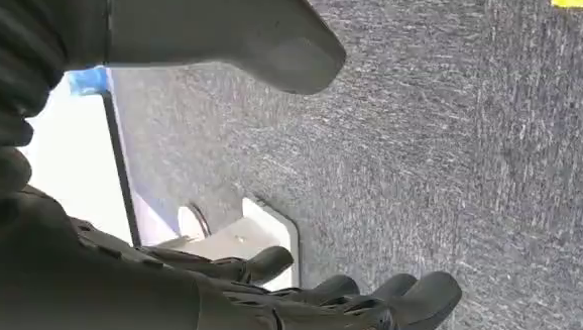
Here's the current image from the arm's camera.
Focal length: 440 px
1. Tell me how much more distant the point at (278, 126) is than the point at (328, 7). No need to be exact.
29 cm.
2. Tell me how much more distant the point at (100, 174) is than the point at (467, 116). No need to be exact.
223 cm.
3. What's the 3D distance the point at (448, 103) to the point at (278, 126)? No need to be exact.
57 cm.
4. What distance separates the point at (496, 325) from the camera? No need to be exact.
72 cm.
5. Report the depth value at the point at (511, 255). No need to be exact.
67 cm.
